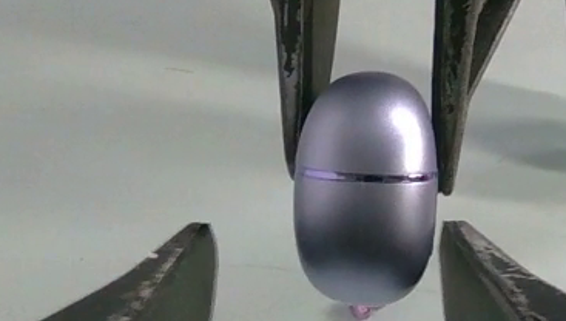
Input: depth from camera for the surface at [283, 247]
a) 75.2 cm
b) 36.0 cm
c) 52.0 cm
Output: c) 52.0 cm
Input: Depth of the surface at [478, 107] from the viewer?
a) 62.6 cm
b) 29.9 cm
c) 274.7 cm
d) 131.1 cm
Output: a) 62.6 cm
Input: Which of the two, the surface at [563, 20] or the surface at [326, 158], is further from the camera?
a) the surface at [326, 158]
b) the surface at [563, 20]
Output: b) the surface at [563, 20]
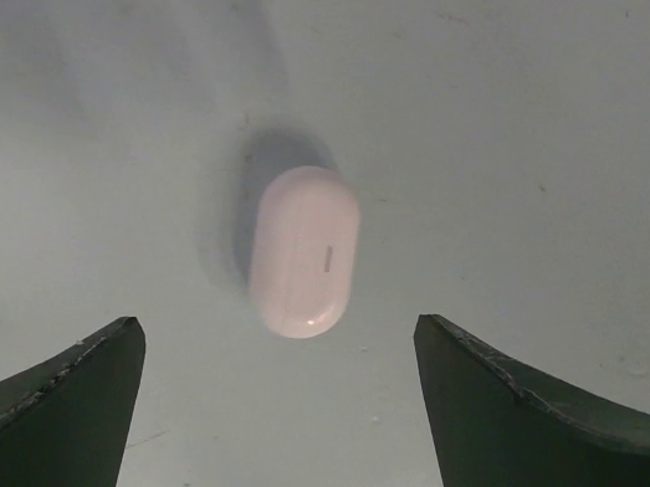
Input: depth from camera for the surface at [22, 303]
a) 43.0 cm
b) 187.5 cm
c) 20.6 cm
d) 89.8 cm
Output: c) 20.6 cm
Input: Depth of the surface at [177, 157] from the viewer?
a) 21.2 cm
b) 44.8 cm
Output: a) 21.2 cm
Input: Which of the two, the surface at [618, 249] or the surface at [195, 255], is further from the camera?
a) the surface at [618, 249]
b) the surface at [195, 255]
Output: a) the surface at [618, 249]
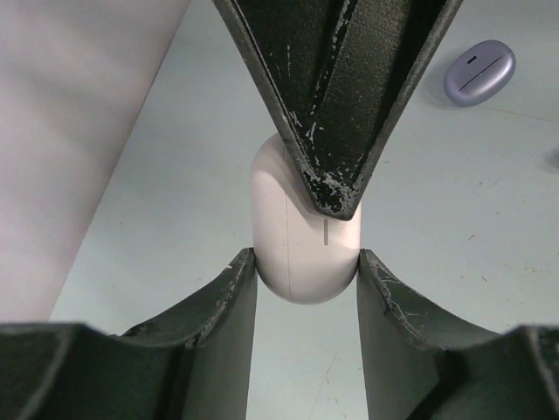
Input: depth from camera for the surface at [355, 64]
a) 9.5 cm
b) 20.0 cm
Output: a) 9.5 cm
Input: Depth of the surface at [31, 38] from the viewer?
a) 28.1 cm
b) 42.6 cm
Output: b) 42.6 cm
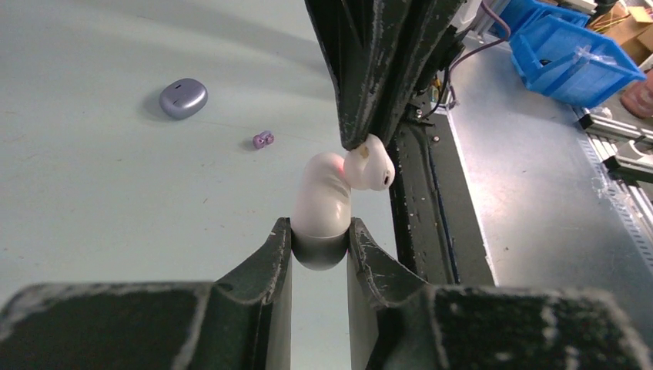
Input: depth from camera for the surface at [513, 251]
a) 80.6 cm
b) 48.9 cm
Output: b) 48.9 cm
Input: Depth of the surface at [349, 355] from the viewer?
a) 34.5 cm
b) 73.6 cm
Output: a) 34.5 cm
